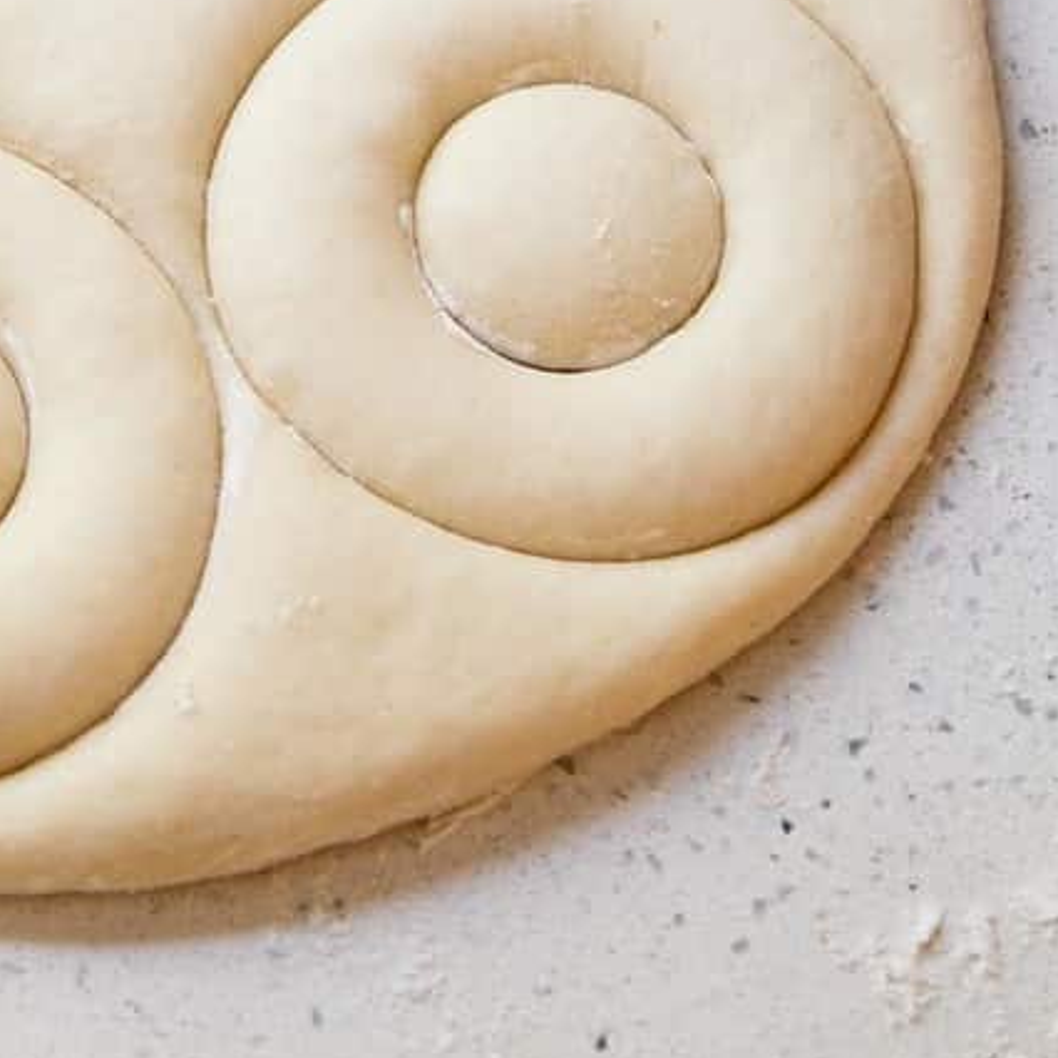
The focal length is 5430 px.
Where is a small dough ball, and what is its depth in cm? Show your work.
Position in the image: (567, 224)
Edges: (415, 194), (721, 257)
Span in the image = sqrt((721 - 415)**2 + (257 - 194)**2) = 312 px
Physical span ~ 3.6 cm
Distance = focal length * physical span / span in the image = 5430 * 3.6 / 312 = 62.7 cm
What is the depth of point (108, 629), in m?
0.609
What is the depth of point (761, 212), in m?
0.629
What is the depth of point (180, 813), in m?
0.603
